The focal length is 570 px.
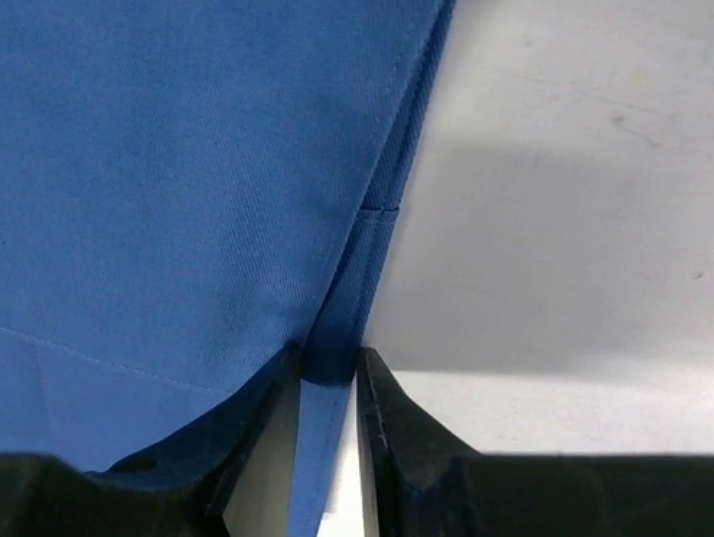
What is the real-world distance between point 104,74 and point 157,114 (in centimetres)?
1.2

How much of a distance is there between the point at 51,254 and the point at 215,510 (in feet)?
0.32

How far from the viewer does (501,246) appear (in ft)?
0.41

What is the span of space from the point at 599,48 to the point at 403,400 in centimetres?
7.2

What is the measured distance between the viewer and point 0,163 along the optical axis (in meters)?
0.12

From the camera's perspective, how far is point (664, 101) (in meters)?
0.10

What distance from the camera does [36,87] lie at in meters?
0.11

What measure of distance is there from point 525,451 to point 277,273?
0.09 meters

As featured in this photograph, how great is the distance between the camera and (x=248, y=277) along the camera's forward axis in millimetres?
133

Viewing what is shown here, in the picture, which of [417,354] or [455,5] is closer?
[455,5]

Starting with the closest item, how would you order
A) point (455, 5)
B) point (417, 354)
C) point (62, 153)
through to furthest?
point (455, 5), point (62, 153), point (417, 354)

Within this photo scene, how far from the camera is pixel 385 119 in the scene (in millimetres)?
108

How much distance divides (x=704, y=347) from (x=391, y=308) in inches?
3.04

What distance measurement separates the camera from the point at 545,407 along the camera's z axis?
15.3 cm

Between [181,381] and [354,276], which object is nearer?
[354,276]

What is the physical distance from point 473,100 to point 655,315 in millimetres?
69

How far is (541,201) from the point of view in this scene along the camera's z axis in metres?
0.12

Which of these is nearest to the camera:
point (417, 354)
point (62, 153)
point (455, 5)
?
point (455, 5)

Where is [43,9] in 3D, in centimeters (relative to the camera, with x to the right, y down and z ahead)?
(-5.7, -4.7, 10.3)

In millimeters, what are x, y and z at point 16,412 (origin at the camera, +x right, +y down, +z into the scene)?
(-105, 44, 171)

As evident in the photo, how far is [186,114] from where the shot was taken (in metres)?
0.11

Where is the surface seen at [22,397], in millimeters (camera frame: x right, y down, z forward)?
(-101, 39, 167)

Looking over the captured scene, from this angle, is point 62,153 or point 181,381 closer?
point 62,153
